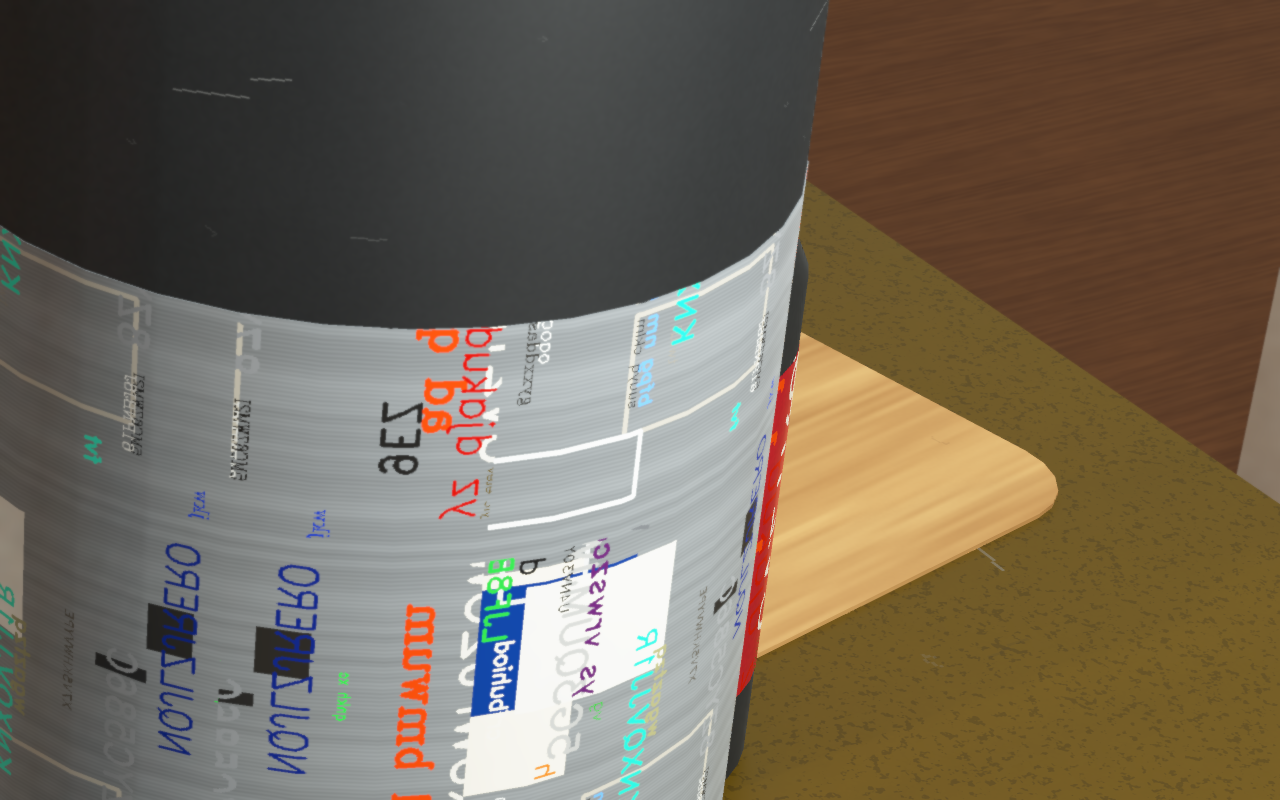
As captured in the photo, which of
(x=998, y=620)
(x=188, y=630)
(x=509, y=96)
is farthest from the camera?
(x=998, y=620)

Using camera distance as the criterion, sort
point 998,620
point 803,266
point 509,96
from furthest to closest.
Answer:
point 998,620 → point 803,266 → point 509,96

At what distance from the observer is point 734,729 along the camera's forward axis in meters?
0.53

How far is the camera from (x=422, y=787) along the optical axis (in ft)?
1.13

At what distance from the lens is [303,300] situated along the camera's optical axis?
31.8cm

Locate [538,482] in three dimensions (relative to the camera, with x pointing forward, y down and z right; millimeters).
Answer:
(332, 8, -9)

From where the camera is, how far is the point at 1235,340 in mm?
2163

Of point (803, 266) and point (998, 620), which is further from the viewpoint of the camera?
point (998, 620)

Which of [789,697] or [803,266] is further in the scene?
[789,697]

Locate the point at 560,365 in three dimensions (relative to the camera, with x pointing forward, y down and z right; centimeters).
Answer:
(32.7, -0.3, -0.7)

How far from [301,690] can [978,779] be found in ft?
0.73

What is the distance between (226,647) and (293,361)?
0.03 meters

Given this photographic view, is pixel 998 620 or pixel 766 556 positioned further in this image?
pixel 998 620

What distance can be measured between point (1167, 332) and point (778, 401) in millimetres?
1688

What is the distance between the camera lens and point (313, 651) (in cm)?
33.6

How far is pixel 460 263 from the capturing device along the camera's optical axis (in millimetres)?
318

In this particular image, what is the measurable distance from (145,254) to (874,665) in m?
0.27

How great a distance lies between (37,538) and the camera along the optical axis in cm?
34.1

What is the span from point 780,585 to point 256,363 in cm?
26.9

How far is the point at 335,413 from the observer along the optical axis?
324 mm

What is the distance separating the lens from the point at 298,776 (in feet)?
1.12

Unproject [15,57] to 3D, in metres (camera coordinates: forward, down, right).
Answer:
(0.320, -0.030, -0.055)

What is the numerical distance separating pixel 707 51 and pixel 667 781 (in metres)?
0.08
